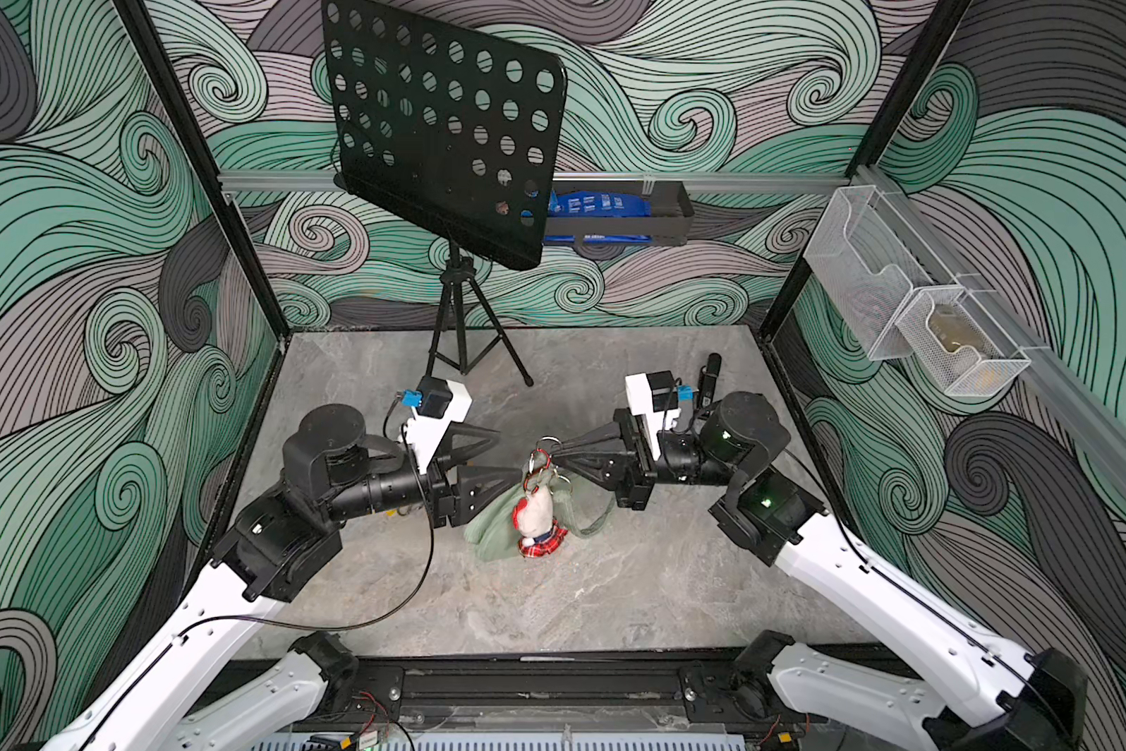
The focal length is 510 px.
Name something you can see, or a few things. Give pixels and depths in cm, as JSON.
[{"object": "black stapler", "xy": [710, 373], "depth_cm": 110.4}, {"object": "blue snack package", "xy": [576, 203], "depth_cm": 93.7}, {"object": "black base rail", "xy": [636, 689], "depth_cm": 75.9}, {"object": "black perforated music stand", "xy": [458, 132], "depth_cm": 68.1}]
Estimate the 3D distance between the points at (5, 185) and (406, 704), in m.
0.83
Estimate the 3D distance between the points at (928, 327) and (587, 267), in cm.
62.6
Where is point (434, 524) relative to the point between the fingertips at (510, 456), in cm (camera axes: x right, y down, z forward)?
-7.6, 5.9, -5.6
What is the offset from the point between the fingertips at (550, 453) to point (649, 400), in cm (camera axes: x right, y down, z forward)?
8.9, -6.3, -7.4
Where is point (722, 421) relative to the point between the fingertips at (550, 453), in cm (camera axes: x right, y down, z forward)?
15.8, -4.3, -7.6
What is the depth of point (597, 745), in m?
0.71
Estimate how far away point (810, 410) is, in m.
1.11
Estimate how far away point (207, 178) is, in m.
0.95
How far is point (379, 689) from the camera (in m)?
0.77
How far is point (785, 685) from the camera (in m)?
0.61
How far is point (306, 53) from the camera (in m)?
0.82
